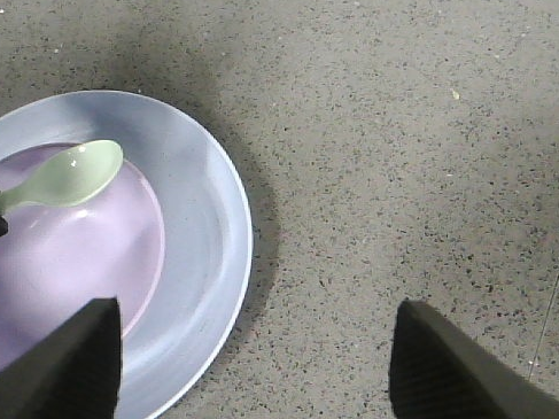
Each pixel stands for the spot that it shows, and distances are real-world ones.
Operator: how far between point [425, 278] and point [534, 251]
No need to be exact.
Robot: 7 centimetres
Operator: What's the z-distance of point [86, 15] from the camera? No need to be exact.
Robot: 46 centimetres
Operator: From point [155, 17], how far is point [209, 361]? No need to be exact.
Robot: 28 centimetres
